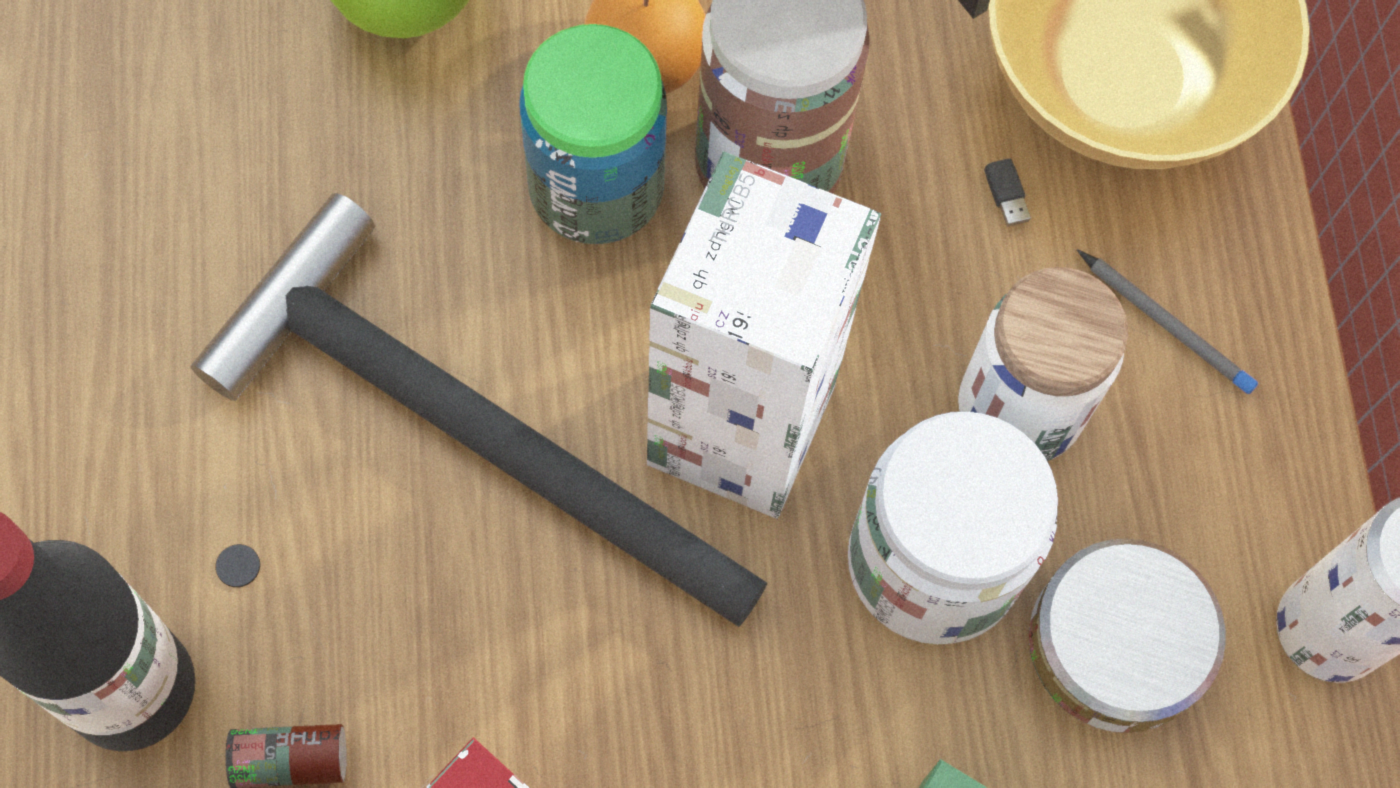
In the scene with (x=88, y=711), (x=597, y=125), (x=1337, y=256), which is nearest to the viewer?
(x=88, y=711)

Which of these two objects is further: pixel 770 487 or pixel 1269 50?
pixel 1269 50

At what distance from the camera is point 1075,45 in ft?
3.478

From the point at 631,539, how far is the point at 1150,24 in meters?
0.393

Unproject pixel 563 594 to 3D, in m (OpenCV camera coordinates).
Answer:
(-0.064, 0.094, 0.954)

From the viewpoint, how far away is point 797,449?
0.896 meters

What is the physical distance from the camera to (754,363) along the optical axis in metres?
0.801

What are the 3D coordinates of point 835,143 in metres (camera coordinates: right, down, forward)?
(0.064, -0.118, 0.958)

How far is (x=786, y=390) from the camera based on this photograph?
0.813 m

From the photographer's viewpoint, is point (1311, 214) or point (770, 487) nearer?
point (770, 487)

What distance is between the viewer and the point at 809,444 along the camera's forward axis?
0.978 meters

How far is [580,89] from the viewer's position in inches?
36.39

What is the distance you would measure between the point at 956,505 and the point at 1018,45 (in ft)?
0.953

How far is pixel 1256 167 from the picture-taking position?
1.043 meters

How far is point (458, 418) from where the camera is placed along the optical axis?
957 millimetres

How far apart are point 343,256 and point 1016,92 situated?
1.107ft

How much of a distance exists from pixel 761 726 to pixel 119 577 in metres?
0.299
